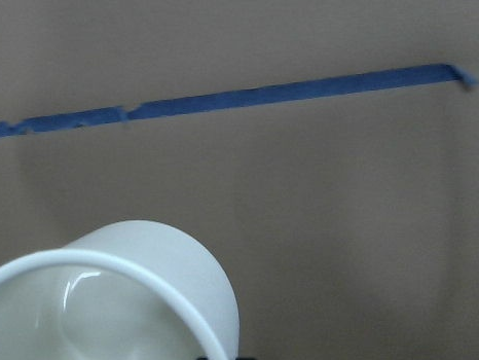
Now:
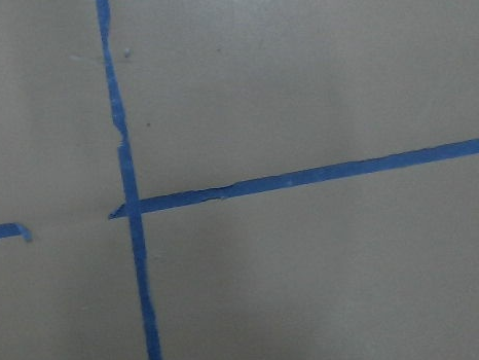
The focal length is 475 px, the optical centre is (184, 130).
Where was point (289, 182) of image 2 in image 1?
out of view
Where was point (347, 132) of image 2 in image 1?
out of view
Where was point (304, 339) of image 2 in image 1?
out of view
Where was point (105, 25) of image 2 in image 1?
out of view
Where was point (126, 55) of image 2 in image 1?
out of view
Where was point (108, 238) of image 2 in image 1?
out of view
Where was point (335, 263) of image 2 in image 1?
out of view
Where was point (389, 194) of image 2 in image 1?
out of view
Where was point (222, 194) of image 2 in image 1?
out of view
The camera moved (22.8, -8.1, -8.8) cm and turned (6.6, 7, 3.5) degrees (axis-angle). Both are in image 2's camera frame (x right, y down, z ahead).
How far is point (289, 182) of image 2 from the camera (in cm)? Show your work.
Same point in image 1: out of view, so can't triangulate
Depth by eye ≈ 33.5 cm
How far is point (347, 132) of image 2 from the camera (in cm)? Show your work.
Same point in image 1: out of view, so can't triangulate
Depth by eye ≈ 33.4 cm
